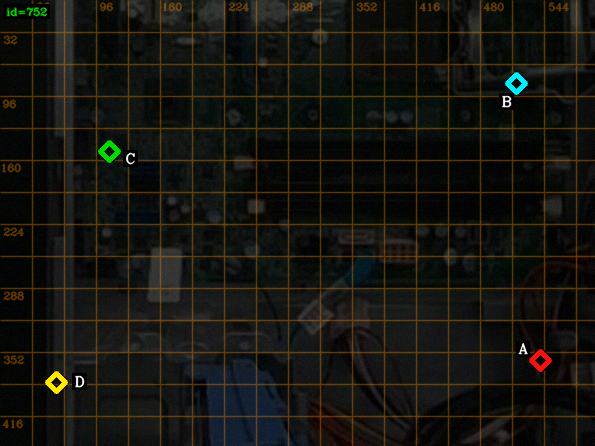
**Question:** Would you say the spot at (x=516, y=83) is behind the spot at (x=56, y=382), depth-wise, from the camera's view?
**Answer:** Yes.

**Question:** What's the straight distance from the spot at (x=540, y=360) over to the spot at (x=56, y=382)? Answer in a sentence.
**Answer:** The estimated distance from the spot at (x=56, y=382) to the spot at (x=540, y=360) is 252 mm.

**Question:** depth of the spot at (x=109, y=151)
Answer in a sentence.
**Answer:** From the viewpoint of this photo, the spot at (x=109, y=151) is 420 mm away.

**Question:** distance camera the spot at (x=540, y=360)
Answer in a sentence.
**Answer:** The distance from the camera to the spot at (x=540, y=360) is 435 mm.

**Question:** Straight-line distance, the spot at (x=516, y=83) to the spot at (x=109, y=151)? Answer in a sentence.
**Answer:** The real-world distance between the spot at (x=516, y=83) and the spot at (x=109, y=151) is approximately 201 mm.

